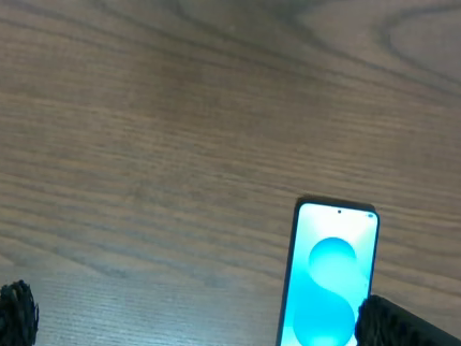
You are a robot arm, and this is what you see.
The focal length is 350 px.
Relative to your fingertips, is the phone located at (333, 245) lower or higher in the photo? Higher.
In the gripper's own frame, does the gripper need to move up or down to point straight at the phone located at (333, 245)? Down.
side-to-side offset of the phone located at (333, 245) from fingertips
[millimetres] 120 mm to the right.
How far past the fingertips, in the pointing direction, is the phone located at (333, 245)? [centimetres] Approximately 18 cm.
